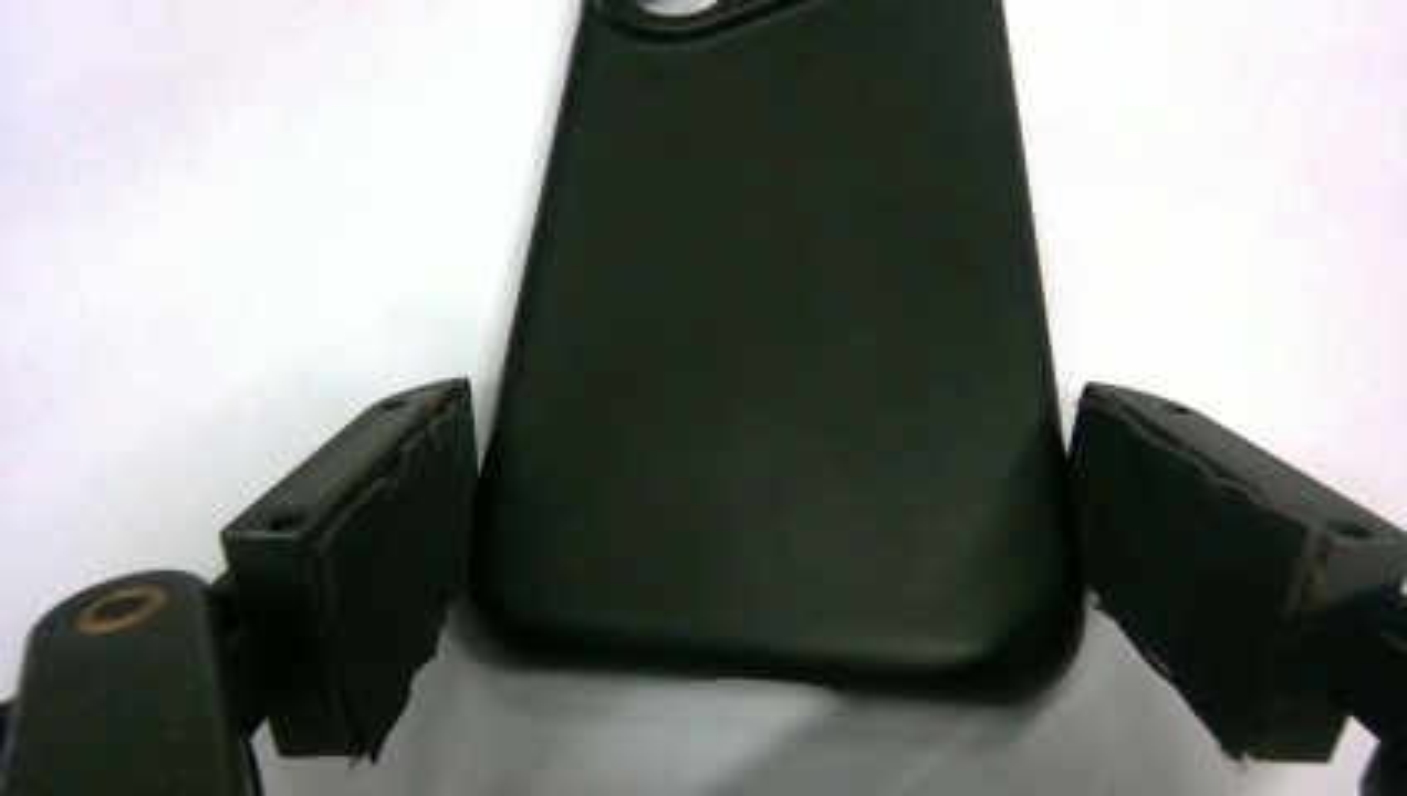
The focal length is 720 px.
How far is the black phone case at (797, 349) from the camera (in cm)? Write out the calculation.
Actual size: about 7.2 cm
Edges: (509, 349), (1046, 349)
Size in pixels = 1046 - 509 = 537 px
Depth = focal length * actual size / size in pixels = 720 * 7.2 / 537 = 9.7 cm
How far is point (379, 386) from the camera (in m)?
0.110
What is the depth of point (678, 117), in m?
0.113
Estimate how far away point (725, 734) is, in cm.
9.0
